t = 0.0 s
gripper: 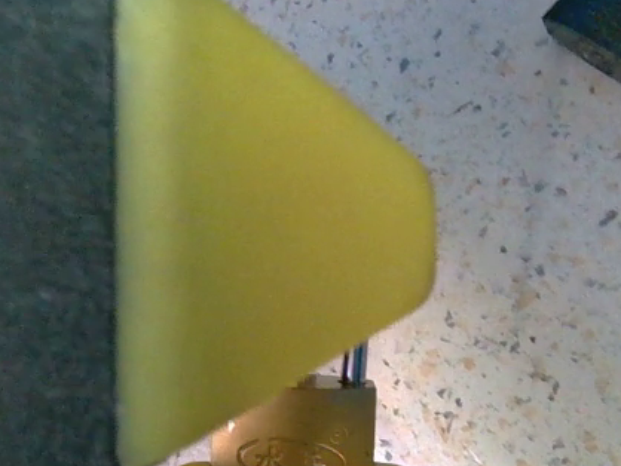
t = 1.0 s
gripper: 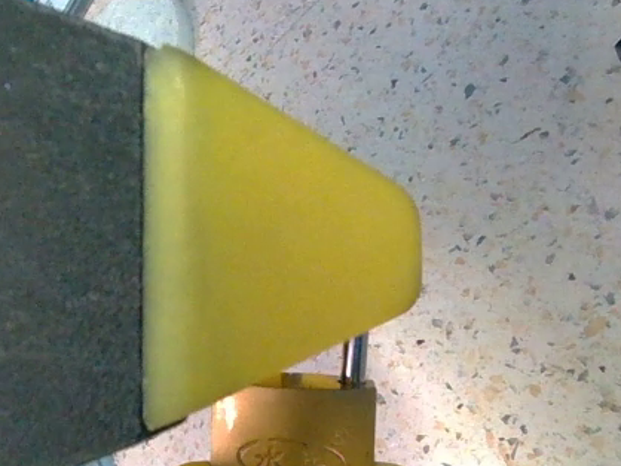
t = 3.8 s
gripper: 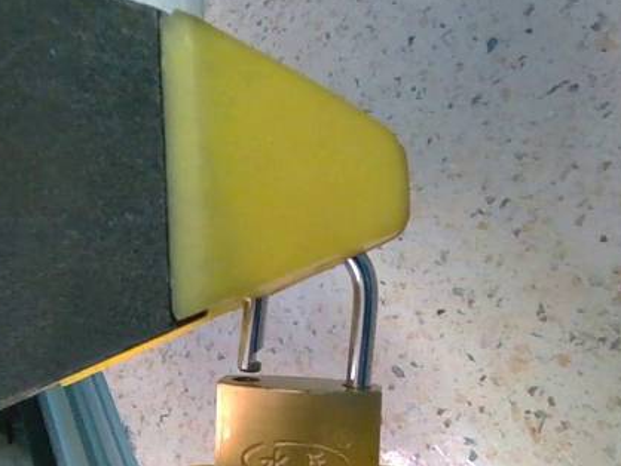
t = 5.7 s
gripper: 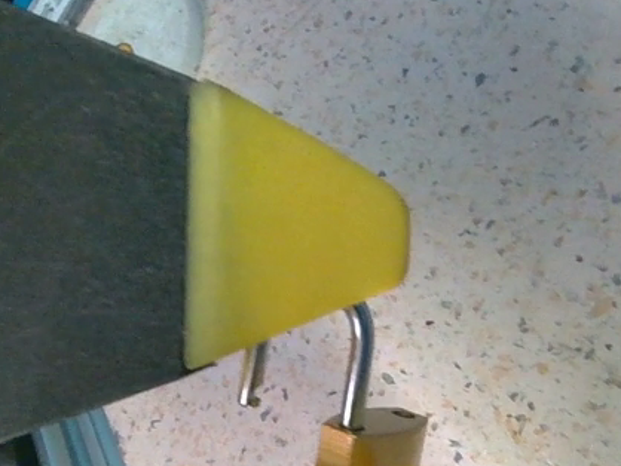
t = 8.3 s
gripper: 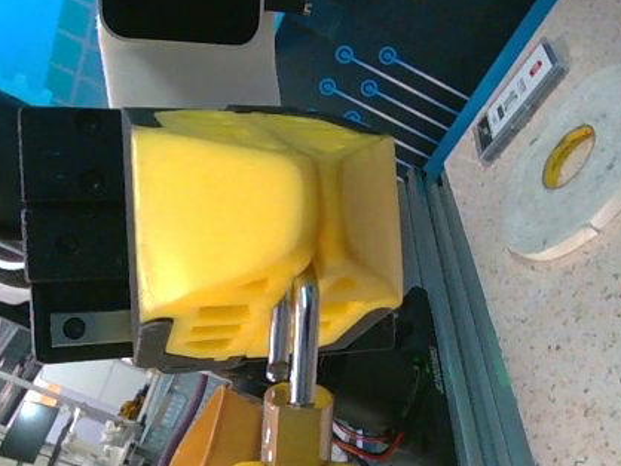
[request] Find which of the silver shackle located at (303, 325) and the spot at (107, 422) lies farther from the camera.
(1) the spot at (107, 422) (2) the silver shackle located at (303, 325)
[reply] (1) the spot at (107, 422)
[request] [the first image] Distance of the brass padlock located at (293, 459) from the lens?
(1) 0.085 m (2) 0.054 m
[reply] (1) 0.085 m
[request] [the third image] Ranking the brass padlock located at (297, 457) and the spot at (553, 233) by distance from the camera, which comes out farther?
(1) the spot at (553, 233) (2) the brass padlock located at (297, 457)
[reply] (1) the spot at (553, 233)
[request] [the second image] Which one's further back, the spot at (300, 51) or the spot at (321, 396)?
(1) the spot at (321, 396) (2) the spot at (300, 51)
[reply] (2) the spot at (300, 51)
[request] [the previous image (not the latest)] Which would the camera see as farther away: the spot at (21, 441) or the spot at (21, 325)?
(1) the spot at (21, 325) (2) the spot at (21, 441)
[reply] (2) the spot at (21, 441)
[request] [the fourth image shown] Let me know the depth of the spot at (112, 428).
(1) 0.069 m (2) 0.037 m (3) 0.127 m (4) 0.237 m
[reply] (4) 0.237 m
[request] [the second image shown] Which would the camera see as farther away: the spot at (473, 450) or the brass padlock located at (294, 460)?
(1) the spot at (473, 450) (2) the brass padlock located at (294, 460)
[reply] (1) the spot at (473, 450)
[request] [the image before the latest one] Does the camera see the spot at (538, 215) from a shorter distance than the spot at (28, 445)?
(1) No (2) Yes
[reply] (2) Yes
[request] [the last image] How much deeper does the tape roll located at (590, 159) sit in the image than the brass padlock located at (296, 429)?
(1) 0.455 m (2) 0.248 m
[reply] (2) 0.248 m
